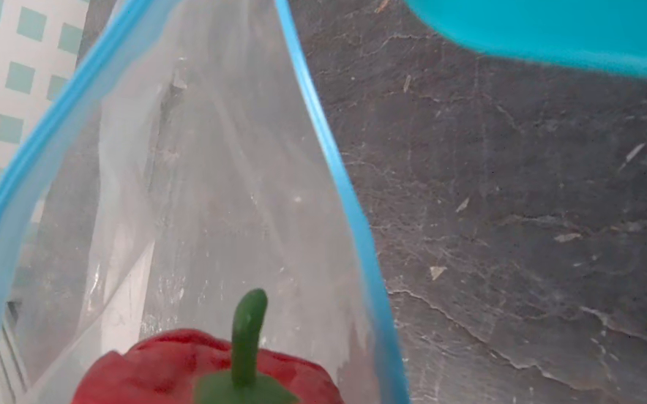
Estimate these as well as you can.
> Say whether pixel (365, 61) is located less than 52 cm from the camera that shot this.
Yes.
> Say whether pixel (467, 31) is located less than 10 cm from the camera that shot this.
Yes.
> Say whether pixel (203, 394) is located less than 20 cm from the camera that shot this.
Yes.
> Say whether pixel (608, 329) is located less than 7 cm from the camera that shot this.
No.
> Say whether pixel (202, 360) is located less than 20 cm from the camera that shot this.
Yes.
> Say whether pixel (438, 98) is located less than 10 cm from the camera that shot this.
No.
